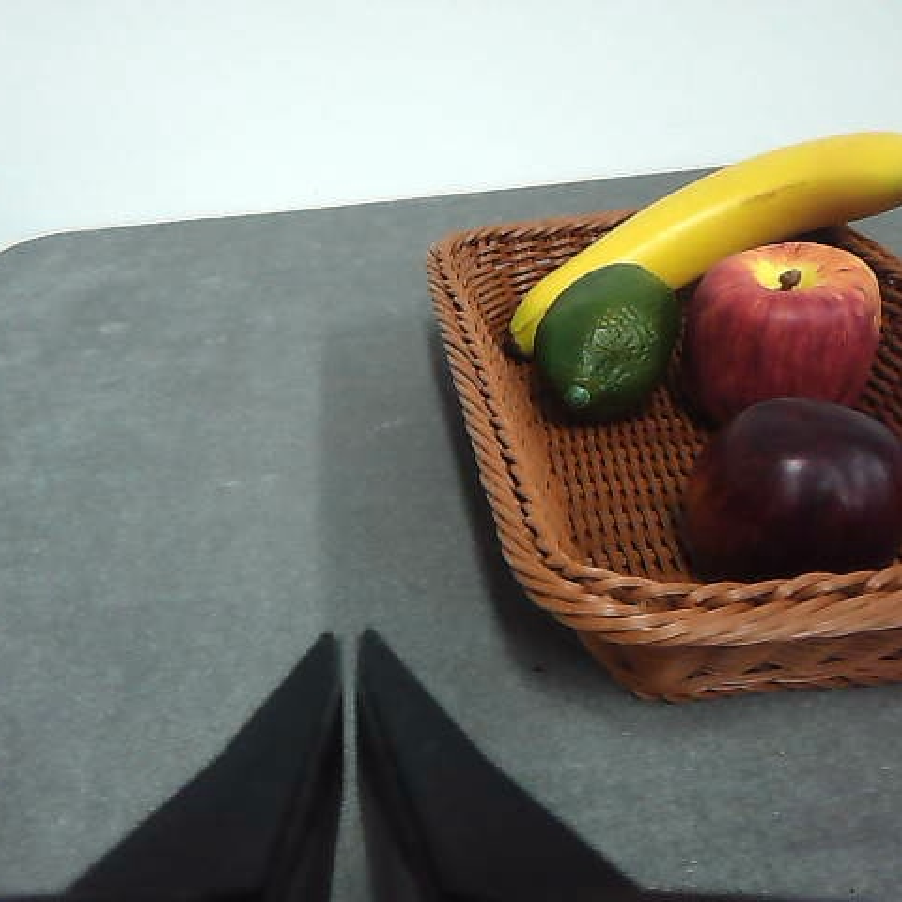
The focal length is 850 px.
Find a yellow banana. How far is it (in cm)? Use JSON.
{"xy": [784, 192], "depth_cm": 37.7}
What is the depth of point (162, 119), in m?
0.665
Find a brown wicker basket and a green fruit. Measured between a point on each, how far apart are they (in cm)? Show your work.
Brown wicker basket: pixel (585, 497), depth ≈ 32.8 cm
Green fruit: pixel (609, 329), depth ≈ 34.0 cm
Offset in the image plane ≈ 6.7 cm
Depth offset = 34.0 - 32.8 = 1.2 cm
Distance = sqrt(offset in the image plane^2 + depth offset^2) = sqrt(6.7^2 + 1.2^2) = 6.8 cm
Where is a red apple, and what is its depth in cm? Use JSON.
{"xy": [780, 320], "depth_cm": 30.8}
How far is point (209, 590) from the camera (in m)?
0.317
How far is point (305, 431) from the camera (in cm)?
40.7
